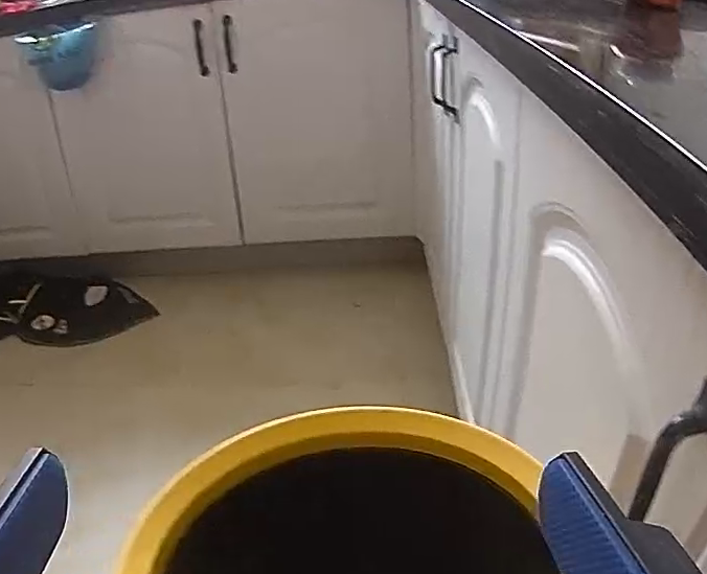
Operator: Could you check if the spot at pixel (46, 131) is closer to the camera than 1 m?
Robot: no
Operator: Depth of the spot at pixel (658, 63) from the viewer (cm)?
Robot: Close to 33.4 cm.
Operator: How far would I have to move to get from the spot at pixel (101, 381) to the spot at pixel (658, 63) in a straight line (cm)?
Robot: That's roughly 120.8 cm.
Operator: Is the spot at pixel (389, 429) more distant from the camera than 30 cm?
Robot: yes
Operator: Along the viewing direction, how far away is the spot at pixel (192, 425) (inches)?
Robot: Maybe 45.2 in.
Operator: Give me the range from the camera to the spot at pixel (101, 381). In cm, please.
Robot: Approximately 125.9 cm.
